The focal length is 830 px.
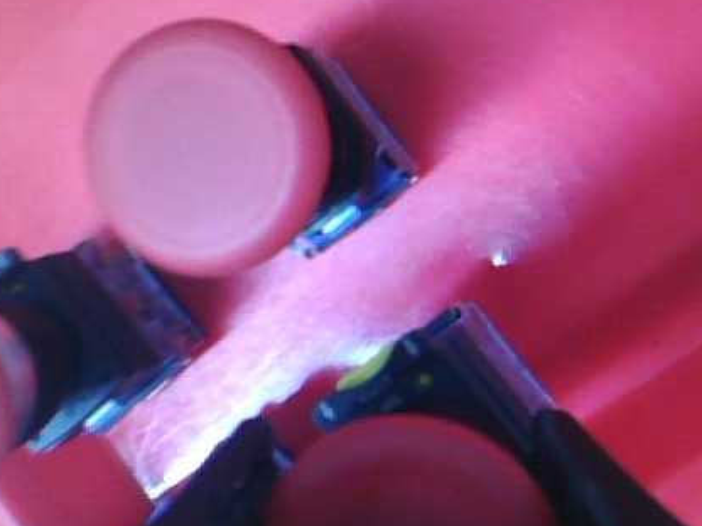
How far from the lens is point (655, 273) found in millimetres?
183

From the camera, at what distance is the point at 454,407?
0.116 meters

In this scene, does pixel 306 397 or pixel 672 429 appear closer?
pixel 672 429

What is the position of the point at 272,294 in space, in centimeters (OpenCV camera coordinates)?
(-1.9, 0.8, 20.5)

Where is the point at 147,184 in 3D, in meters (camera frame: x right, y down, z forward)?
(-0.030, -0.012, 0.127)

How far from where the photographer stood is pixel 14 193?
218mm

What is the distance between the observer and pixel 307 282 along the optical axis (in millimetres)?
203

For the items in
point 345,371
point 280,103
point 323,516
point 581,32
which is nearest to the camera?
point 323,516

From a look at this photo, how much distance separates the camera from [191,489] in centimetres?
9.3

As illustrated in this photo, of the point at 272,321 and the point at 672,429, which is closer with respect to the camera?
the point at 672,429

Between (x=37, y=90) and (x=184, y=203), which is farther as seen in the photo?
(x=37, y=90)

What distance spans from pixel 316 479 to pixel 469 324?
3.7 centimetres

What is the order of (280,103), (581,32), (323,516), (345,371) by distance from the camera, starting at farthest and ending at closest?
1. (345,371)
2. (581,32)
3. (280,103)
4. (323,516)

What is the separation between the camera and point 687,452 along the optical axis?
0.526 feet

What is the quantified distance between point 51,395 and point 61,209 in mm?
68

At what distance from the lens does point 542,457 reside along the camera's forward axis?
0.101m

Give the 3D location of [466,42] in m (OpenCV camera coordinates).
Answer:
(0.026, -0.050, 0.188)

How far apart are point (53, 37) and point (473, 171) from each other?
0.109 m

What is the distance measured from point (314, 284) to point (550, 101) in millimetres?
70

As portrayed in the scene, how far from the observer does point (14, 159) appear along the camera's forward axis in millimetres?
217

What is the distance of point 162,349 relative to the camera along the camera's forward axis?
7.49 inches
